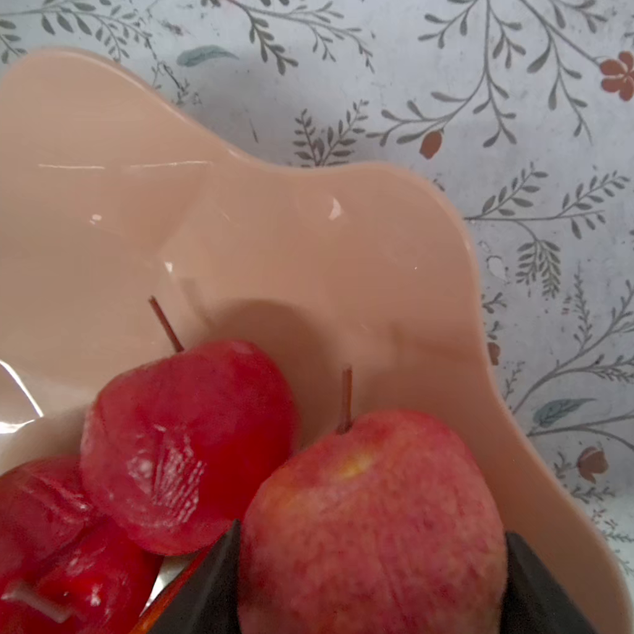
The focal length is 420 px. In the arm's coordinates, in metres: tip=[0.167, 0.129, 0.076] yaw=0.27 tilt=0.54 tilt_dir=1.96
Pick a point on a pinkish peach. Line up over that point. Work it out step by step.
Pinkish peach: at (361, 485)
Going straight down, the gripper lands at: (375, 560)
Gap right in the image ≈ -0.002 m
Gap up in the image ≈ 0.019 m
Image right, in the arm's axes = (cos(yaw), sin(yaw)) = (cos(0.27), sin(0.27)) = (0.964, 0.267)
Image up, in the arm's axes = (-sin(yaw), cos(yaw)) = (-0.267, 0.964)
Move = gap right × image right + gap up × image up = -0.002 × (0.964, 0.267) + 0.019 × (-0.267, 0.964) = (-0.007, 0.018) m
Goal = tip + move = (0.167, 0.129) + (-0.007, 0.018) = (0.160, 0.147) m
Length of the move = √((-0.007)² + 0.018²) = 0.019 m
Lined up already (within 0.02 m)? 0.019 < 0.02, so yes
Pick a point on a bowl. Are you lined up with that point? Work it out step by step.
Bowl: at (73, 248)
Going straight down, the gripper lands at: (375, 560)
Gap right in the image ≈ -0.101 m
Gap up in the image ≈ 0.075 m
Image right, in the arm's axes = (cos(yaw), sin(yaw)) = (cos(0.27), sin(0.27)) = (0.964, 0.267)
Image up, in the arm's axes = (-sin(yaw), cos(yaw)) = (-0.267, 0.964)
Move = gap right × image right + gap up × image up = -0.101 × (0.964, 0.267) + 0.075 × (-0.267, 0.964) = (-0.117, 0.045) m
Goal = tip + move = (0.167, 0.129) + (-0.117, 0.045) = (0.050, 0.174) m
Length of the move = √((-0.117)² + 0.045²) = 0.125 m
Lined up (within 0.02 m)? 0.125 ≥ 0.02, so no
